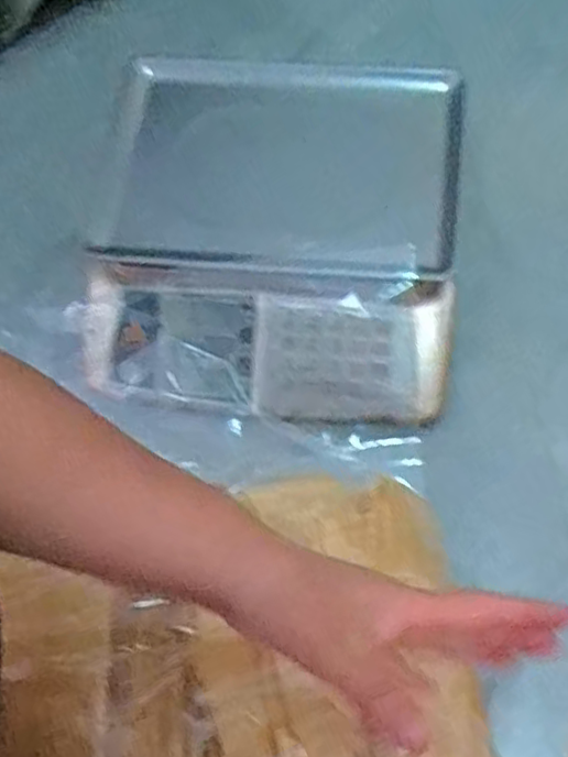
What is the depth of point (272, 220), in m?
0.653
